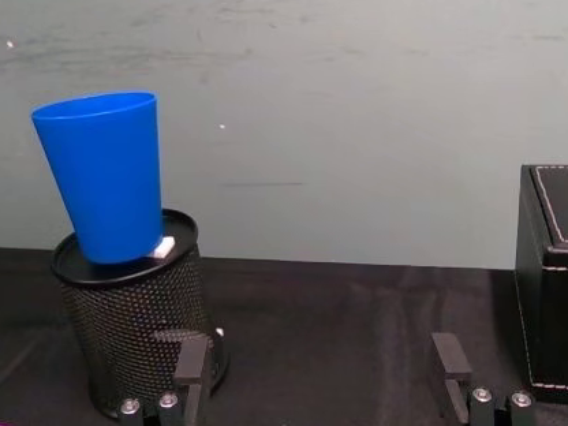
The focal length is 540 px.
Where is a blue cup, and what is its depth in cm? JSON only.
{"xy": [98, 139], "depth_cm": 24.8}
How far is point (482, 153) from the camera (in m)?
0.695
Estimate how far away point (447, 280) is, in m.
0.410
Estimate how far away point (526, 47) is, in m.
0.636
